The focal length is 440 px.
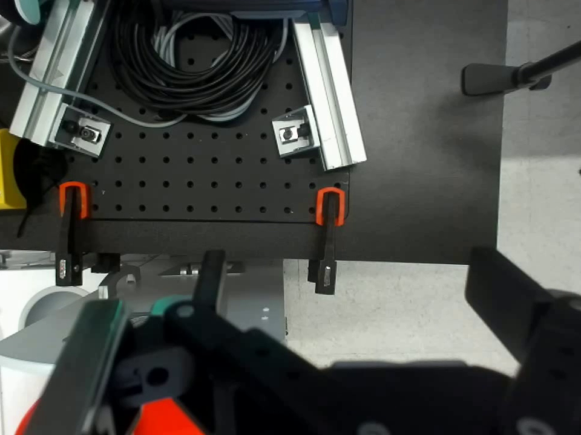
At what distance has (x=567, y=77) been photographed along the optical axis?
1.242 m

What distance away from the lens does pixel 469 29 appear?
0.462 metres

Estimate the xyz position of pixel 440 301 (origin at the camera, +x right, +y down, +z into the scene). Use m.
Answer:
(0.397, 0.222, 1.198)

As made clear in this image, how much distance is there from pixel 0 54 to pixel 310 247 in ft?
1.267

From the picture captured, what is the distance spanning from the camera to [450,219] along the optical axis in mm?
475

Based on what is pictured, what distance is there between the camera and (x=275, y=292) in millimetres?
521

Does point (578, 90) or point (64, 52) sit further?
point (578, 90)

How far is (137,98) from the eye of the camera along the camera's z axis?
0.440 meters

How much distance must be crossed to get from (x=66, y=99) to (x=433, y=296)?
1031 millimetres

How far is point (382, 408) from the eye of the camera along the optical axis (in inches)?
3.02

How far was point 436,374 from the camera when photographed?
0.315 ft

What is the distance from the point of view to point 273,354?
3.55 inches

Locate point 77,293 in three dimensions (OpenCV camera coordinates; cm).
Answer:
(-36.7, 13.1, 74.6)

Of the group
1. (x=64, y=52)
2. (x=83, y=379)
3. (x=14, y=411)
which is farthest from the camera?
(x=64, y=52)

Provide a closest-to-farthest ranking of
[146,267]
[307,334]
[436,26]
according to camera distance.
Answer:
1. [436,26]
2. [146,267]
3. [307,334]

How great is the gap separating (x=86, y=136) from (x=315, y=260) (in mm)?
275

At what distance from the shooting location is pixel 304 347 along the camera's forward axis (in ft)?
3.965

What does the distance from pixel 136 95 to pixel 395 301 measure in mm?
944

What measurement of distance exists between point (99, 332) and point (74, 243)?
38.1 centimetres

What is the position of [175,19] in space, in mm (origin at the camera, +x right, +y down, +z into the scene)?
(-114, -197, 435)

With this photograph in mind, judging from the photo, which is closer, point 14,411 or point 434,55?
point 14,411

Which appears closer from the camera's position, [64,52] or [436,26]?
[64,52]

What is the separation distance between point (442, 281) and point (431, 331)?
136 millimetres
